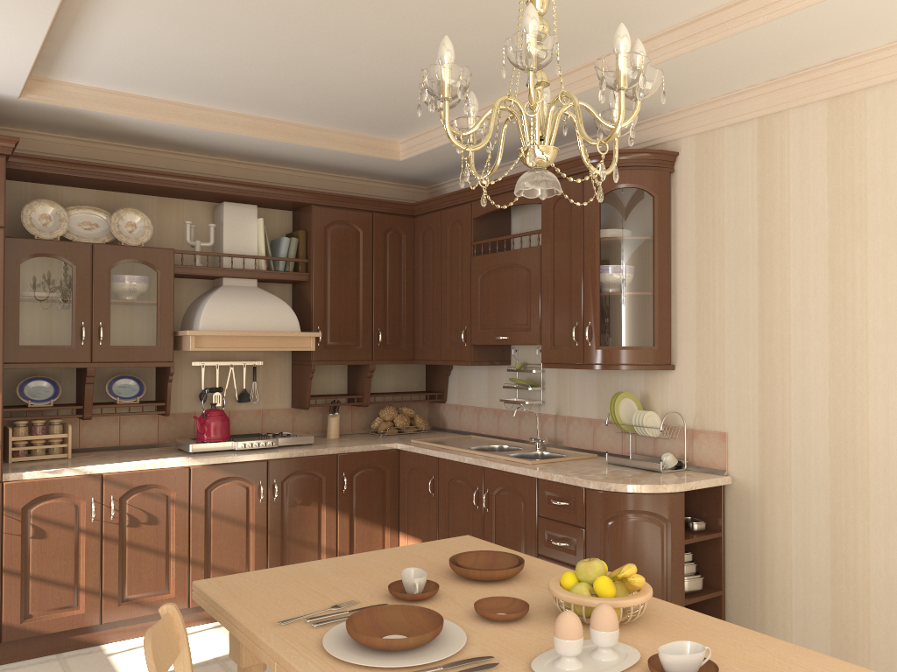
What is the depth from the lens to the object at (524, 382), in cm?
441.7
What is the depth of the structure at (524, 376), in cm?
446.2
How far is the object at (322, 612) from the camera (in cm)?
179.4
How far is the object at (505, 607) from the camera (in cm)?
177.2
